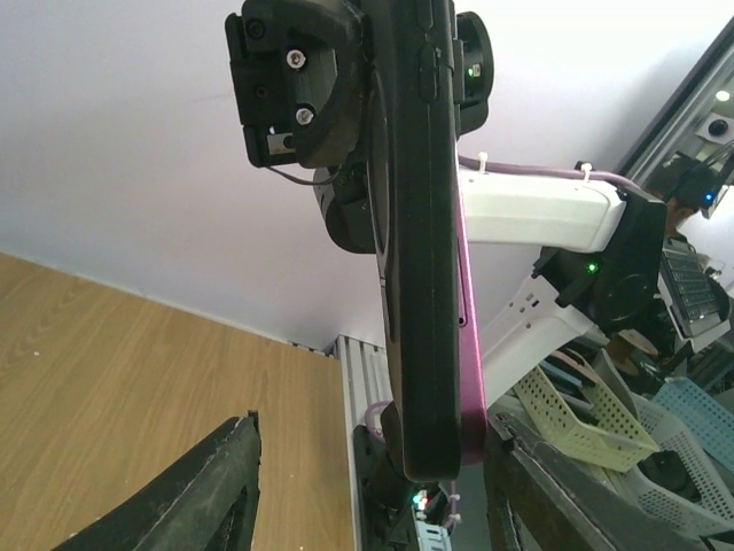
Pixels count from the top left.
Find out if point (67, 194) is farther than 100 centimeters from the camera
Return a boolean. Answer: false
How far are the purple strip near (470, 344) and the phone case near (413, 287) from each other in cm? Answer: 1.7
Not the pixel distance, the real one: how far is point (338, 488) from point (578, 127) in cm? Answer: 61.1
How far back from the lens is the phone case near (413, 287) in cm? Answer: 9.0
Camera distance of the purple strip near (470, 344) in cm? Answer: 9.2
